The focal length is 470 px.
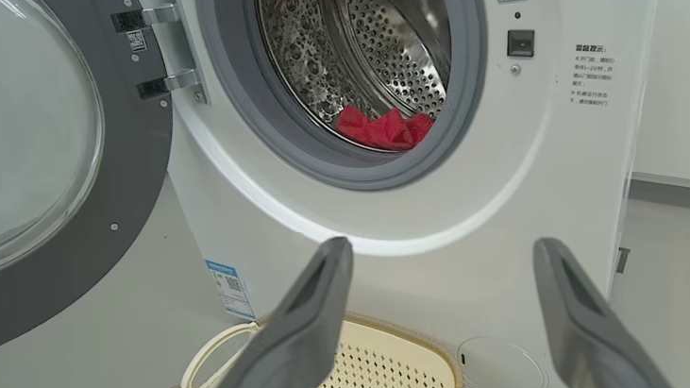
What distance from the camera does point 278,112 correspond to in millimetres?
575

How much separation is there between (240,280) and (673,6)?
2.668 feet

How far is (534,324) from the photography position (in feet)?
1.471

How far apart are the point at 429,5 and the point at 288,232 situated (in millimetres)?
429

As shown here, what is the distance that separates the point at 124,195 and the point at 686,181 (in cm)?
93.9

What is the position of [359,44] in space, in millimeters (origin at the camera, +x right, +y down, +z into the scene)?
(28, -263, 860)

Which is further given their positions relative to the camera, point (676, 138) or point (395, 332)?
point (676, 138)

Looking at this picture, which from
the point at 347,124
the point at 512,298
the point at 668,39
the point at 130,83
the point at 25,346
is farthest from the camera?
the point at 25,346

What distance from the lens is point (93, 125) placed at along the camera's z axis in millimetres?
494

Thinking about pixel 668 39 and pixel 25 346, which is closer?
pixel 668 39

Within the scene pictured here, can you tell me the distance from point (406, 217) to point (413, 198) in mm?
26

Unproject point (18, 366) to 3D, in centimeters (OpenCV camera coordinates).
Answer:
(-51.7, 27.7, 79.3)

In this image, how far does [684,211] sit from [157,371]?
1.020 metres

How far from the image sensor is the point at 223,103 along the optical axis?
0.574 meters

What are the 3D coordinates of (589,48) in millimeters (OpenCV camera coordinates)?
(173, -105, 317)

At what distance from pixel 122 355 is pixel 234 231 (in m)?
0.319

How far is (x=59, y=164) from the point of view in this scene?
47.8 cm

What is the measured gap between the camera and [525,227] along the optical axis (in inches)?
15.96

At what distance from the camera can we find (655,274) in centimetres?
71.3

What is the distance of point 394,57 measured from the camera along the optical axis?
82.9 centimetres

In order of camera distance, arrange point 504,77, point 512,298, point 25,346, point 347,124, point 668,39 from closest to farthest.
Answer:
point 504,77 → point 512,298 → point 347,124 → point 668,39 → point 25,346

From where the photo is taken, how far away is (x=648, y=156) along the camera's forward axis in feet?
2.733

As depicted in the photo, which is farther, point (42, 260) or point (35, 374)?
point (35, 374)
